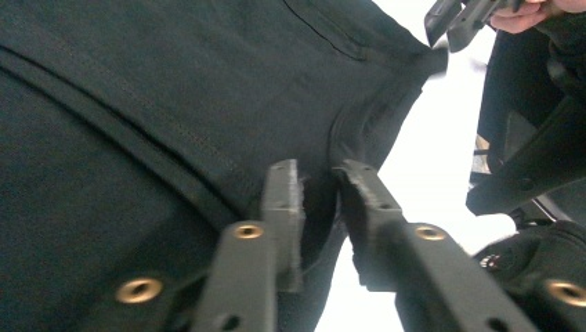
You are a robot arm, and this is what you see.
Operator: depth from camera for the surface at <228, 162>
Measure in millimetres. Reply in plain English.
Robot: The camera sees the surface at <228, 162> at a depth of 127 millimetres.
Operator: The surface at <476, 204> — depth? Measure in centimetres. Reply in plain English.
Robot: The z-distance from the camera to the surface at <476, 204> is 48.5 centimetres.
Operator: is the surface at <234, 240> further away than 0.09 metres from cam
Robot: no
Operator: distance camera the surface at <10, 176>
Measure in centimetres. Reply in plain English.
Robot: The surface at <10, 176> has a depth from the camera of 8.8 centimetres.
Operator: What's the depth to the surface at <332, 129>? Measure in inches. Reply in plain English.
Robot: Relative to the camera, the surface at <332, 129> sits at a depth of 7.1 inches.
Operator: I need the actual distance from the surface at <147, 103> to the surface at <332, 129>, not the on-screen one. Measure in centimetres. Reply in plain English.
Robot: In the real scene, the surface at <147, 103> and the surface at <332, 129> are separated by 10.1 centimetres, point to point.
